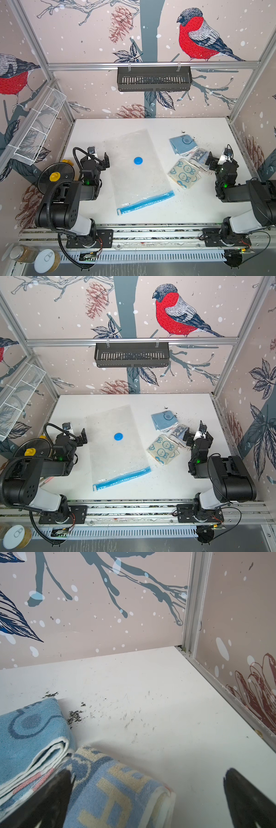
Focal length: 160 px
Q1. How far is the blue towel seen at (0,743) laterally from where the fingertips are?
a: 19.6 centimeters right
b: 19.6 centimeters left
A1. b: 19.6 centimeters left

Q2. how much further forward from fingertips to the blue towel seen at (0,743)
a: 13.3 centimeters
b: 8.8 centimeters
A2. b: 8.8 centimeters

